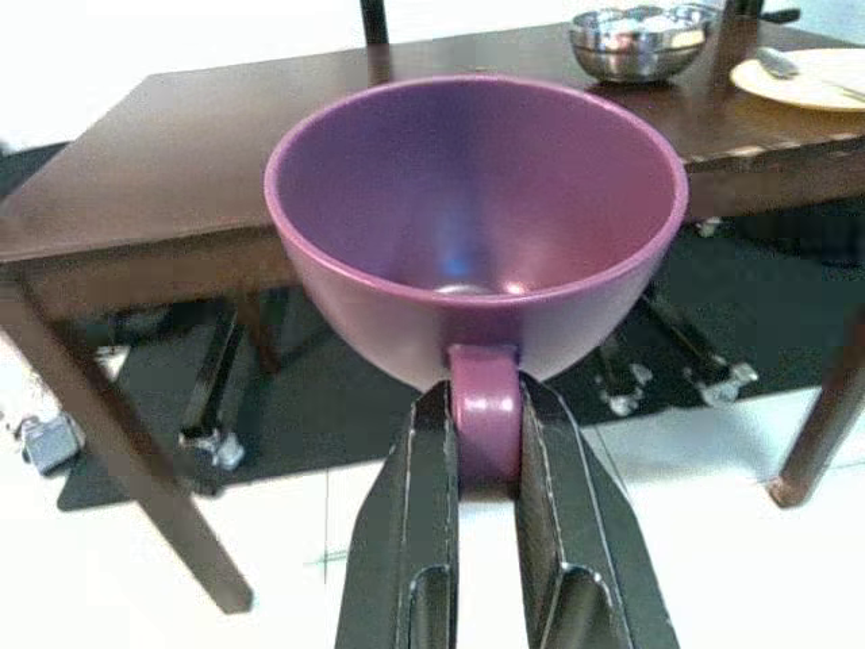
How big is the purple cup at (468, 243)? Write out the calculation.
Actual size: about 8.5 cm
Endpoints: (296, 127), (604, 335)
Size in pixels = sqrt((604 - 296)^2 + (335 - 127)^2) = 372 px
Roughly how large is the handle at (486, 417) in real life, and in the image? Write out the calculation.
Actual size: about 2.4 cm
Endpoints: (484, 347), (488, 483)
Size in pixels = sqrt((488 - 484)^2 + (483 - 347)^2) = 136 px
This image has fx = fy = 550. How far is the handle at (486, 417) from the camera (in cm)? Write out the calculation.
Distance from the camera = focal length * actual size / size in pixels = 550 * 2.4 / 136 = 9.7 cm
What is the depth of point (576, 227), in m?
0.161
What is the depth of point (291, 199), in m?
0.128
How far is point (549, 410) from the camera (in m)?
0.090
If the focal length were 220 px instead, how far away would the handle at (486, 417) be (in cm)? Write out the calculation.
Distance from the camera = focal length * actual size / size in pixels = 220 * 2.4 / 136 = 3.9 cm
